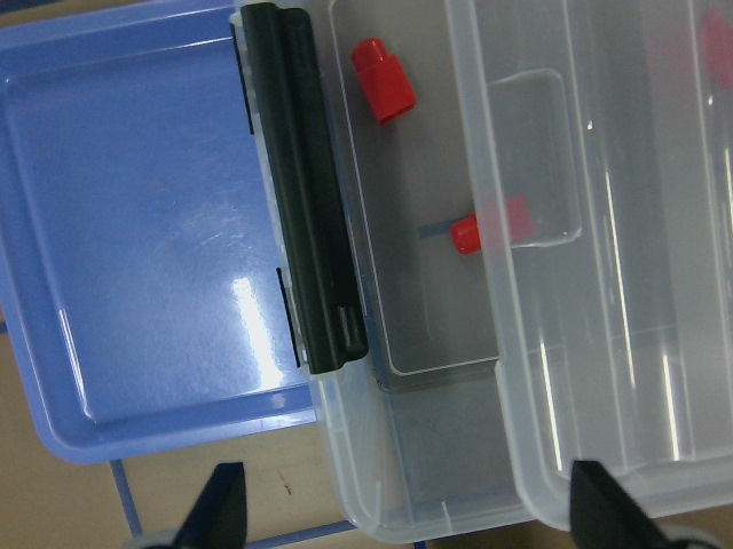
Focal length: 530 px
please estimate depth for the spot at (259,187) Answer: 425 mm
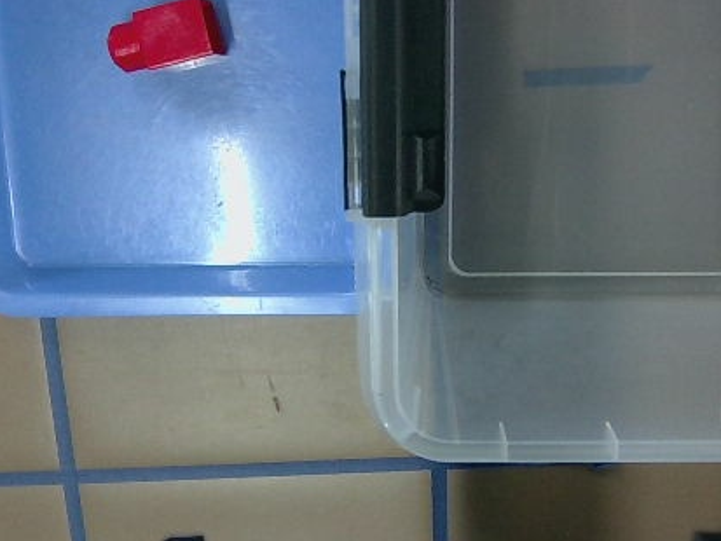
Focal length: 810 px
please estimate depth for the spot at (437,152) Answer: 306 mm
